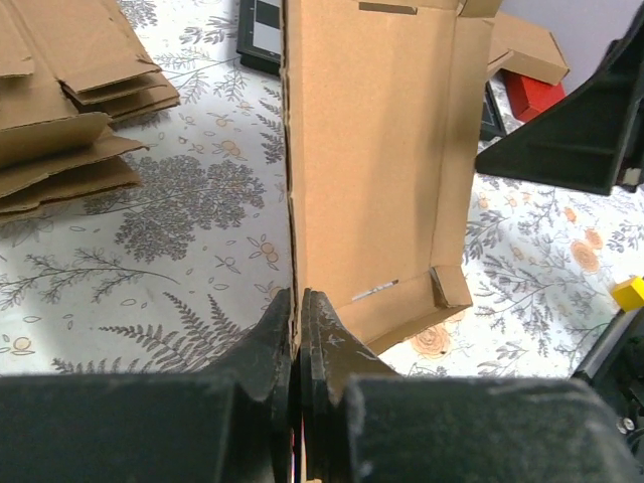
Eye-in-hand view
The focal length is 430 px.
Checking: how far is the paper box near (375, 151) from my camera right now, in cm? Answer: 29.6 cm
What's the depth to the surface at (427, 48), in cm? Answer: 27.9 cm
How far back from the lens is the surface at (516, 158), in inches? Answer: 10.9 in
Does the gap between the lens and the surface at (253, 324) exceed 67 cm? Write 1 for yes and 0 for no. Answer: 0
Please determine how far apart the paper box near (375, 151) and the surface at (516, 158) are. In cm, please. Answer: 8.9 cm
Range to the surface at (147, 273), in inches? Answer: 10.9 in
